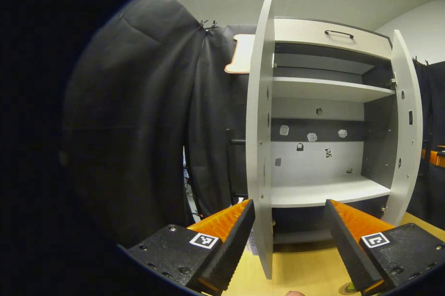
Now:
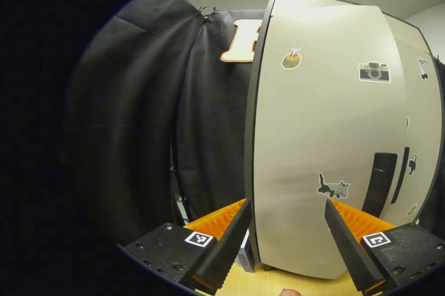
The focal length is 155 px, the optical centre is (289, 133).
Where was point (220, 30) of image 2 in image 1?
[222, 44]
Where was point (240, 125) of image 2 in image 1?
[243, 126]
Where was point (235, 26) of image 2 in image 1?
[234, 41]
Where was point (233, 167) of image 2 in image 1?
[239, 162]
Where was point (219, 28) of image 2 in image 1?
[220, 42]
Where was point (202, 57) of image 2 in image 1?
[207, 68]
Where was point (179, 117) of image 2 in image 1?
[191, 120]
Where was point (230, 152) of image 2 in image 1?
[236, 149]
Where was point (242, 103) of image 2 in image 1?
[244, 107]
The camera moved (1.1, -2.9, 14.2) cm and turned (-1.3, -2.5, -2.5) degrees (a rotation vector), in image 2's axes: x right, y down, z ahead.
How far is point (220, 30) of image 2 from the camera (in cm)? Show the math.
In image 1: (222, 44)
Lens distortion: too large to triangulate
Depth ≈ 55.4 cm
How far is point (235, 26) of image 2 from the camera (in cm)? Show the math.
In image 1: (234, 41)
Lens distortion: too large to triangulate
Depth ≈ 55.2 cm
